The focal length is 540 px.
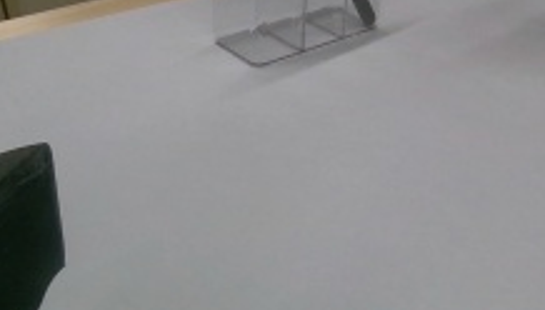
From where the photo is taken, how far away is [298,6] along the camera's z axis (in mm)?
377

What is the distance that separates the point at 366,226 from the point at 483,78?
180mm

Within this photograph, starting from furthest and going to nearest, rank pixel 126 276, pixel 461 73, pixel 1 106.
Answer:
pixel 461 73
pixel 1 106
pixel 126 276

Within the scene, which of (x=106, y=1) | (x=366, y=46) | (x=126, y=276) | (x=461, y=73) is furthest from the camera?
(x=106, y=1)

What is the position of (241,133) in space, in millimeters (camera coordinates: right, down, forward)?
(-19, -13, 317)

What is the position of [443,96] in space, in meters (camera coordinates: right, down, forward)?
(0.111, -0.039, 0.355)

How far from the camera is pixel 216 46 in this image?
41.2cm

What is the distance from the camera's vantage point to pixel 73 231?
0.249 meters

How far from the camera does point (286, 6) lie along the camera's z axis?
1.216 ft

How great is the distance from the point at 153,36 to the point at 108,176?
176 millimetres

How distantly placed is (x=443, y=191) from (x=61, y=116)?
0.225 meters

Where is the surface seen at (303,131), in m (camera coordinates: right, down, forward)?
(0.018, -0.014, 0.320)

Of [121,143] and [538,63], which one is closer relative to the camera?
[121,143]

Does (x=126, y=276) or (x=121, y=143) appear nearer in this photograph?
(x=126, y=276)

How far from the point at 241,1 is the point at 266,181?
15.0 centimetres

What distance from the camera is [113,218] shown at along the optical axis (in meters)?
0.257

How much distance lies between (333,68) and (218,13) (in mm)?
94

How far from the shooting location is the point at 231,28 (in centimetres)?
38.9

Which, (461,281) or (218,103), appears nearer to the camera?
(461,281)

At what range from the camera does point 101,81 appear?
1.191ft

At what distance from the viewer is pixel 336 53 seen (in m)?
0.405

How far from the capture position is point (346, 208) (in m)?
0.266

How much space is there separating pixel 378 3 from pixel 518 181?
201 millimetres
